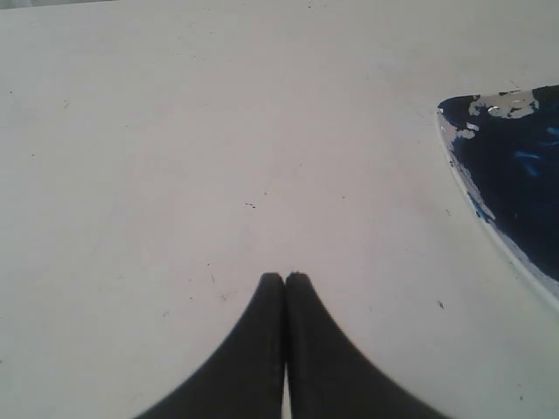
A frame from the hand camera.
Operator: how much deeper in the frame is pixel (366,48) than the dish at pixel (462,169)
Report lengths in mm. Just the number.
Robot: 169
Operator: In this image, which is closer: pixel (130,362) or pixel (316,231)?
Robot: pixel (130,362)
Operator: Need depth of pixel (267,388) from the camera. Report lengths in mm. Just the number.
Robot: 66
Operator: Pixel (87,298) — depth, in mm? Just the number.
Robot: 273
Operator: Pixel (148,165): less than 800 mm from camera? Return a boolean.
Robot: True
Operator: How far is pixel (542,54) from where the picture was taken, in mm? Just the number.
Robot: 452
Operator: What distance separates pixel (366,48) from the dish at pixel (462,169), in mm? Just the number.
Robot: 225
